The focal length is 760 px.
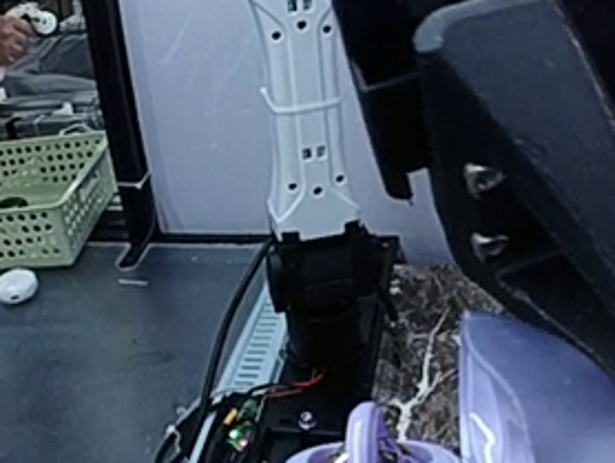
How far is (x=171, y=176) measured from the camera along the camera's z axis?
0.853 meters

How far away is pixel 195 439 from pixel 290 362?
0.111 metres

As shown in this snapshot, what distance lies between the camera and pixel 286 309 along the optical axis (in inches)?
23.23

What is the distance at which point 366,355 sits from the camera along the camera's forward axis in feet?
2.123

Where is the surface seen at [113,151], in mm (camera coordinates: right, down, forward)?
(-216, -88, 825)

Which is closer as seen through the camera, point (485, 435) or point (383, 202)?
point (485, 435)

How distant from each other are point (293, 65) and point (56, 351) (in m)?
0.390

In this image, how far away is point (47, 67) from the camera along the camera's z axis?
148.1 cm

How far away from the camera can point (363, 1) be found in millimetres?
122

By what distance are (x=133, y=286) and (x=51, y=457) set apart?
0.250 meters

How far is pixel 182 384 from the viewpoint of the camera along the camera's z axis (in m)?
0.649

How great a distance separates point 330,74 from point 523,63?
0.414 metres

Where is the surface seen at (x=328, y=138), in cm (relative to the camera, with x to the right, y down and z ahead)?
(1.4, -6.4, 52.2)

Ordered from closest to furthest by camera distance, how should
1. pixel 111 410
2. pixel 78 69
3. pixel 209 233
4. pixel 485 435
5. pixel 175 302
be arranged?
pixel 485 435 < pixel 111 410 < pixel 175 302 < pixel 209 233 < pixel 78 69

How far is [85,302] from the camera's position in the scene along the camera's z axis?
778 millimetres

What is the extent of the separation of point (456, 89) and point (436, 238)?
29.00 inches

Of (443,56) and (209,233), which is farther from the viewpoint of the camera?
(209,233)

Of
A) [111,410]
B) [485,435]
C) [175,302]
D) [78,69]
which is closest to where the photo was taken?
[485,435]

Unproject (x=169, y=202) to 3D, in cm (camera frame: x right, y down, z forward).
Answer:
(-16.1, -3.3, 87.2)

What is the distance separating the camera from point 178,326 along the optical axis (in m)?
0.727

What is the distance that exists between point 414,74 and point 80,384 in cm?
60.1

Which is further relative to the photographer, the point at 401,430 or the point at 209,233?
the point at 209,233

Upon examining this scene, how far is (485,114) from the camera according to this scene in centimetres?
10.0
